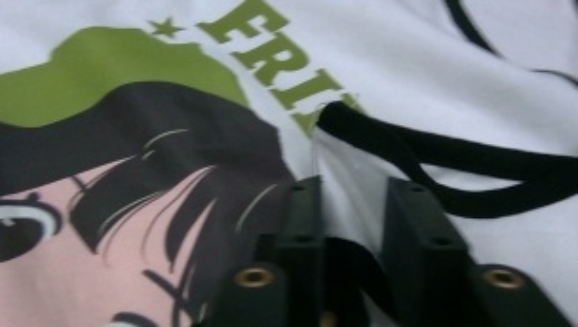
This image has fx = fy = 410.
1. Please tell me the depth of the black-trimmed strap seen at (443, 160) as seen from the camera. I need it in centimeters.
It's roughly 11.4 cm from the lens.
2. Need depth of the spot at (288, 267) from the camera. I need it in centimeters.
About 7.0 cm.
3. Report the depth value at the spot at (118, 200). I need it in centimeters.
Roughly 11.9 cm.
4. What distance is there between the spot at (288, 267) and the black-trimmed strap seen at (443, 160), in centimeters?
Around 6.5 cm.
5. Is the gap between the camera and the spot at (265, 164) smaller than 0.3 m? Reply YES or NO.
YES
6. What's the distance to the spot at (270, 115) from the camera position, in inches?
It's about 5.5 in away.
